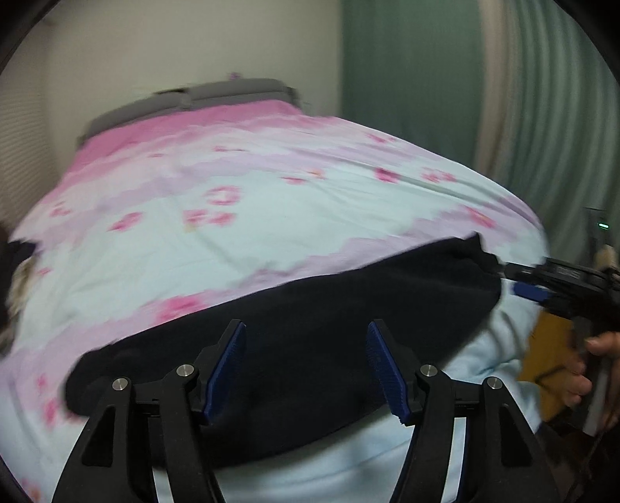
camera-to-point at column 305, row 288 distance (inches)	9.5
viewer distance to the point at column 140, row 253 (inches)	11.8
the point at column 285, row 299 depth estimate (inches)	9.0
